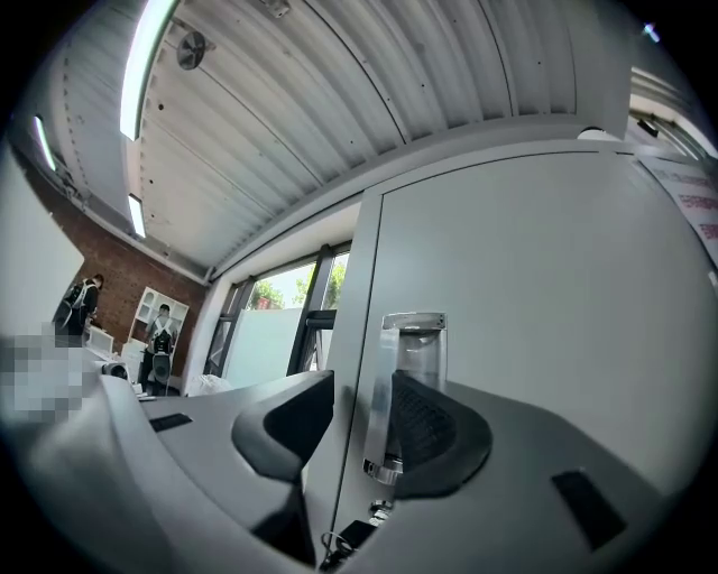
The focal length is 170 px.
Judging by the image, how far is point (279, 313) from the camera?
1681mm

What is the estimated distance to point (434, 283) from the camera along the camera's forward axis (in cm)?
11.1

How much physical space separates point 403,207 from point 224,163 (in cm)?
186.1

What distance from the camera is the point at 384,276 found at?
0.13 m

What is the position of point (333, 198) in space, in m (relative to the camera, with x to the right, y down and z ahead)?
(-0.197, -0.688, 1.193)

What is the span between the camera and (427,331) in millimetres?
102

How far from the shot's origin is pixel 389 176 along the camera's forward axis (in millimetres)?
966

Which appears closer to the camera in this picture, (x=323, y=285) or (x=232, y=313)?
(x=323, y=285)

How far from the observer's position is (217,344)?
2438mm

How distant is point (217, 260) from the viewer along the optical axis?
9.340 feet

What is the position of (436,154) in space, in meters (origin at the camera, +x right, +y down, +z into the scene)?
(0.442, -0.776, 0.772)

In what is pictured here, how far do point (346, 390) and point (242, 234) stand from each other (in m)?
2.65

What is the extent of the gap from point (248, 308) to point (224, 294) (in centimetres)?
121.7

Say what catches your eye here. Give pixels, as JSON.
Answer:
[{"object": "handle", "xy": [408, 360]}]

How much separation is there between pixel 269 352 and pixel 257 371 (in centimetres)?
28.0

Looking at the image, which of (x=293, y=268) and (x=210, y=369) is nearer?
(x=293, y=268)

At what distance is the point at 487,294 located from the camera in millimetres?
94

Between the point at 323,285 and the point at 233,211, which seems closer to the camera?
the point at 323,285
